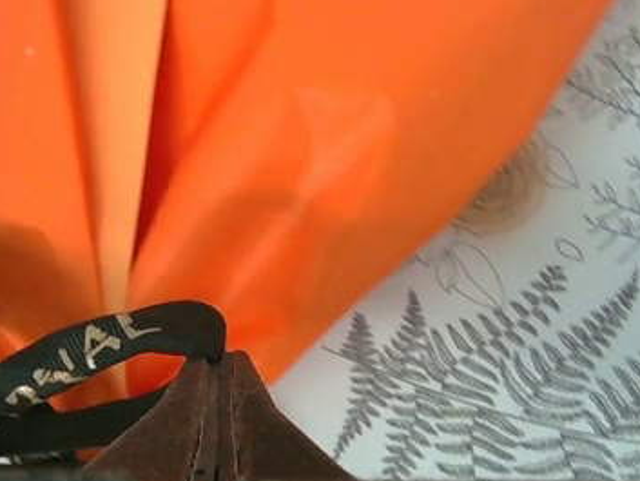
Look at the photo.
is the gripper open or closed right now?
closed, on the black strap
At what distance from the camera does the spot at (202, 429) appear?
About 9.6 centimeters from the camera.
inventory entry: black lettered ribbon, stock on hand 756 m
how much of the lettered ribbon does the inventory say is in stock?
756 m
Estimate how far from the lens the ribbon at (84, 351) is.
Looks like 13.7 centimeters.
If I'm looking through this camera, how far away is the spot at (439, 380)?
I'd estimate 23.5 centimeters.
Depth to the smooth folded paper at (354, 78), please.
Maybe 18.7 centimeters.
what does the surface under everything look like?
it's a white surface printed with dark ferns, leaves and sprigs.
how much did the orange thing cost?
can't tell from the photo
